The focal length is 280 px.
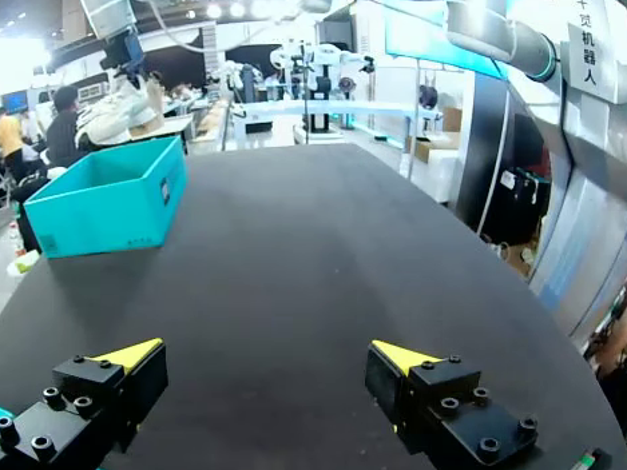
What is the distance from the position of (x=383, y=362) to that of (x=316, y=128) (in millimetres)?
3514

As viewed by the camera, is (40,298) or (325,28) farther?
(325,28)

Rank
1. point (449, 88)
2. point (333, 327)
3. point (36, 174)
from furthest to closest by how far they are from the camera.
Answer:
point (449, 88), point (36, 174), point (333, 327)

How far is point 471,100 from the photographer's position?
1.584 meters

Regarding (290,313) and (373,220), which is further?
(373,220)

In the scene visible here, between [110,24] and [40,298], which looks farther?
[110,24]

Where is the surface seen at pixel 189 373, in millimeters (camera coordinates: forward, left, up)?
(270, 135, -158)

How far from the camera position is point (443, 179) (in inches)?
80.02

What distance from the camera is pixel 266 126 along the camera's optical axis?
4.634m

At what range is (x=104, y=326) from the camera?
0.302m

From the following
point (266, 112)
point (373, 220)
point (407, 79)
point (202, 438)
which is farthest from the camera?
point (407, 79)

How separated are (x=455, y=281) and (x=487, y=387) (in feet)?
0.656

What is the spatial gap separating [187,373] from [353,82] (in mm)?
5509

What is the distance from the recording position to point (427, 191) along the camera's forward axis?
6.941ft

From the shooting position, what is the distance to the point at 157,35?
461.2 centimetres

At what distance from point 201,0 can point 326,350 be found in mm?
6948

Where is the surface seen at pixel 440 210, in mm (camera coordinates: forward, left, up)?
(643, -313, 60)

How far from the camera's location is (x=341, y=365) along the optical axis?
0.298m

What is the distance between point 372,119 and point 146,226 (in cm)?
508.6

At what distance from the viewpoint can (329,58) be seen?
263.6 cm

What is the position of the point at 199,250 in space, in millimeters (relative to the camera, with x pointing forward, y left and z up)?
(472, 200, -27)

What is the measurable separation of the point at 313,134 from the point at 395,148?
1.439 m

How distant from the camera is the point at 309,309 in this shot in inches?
14.65
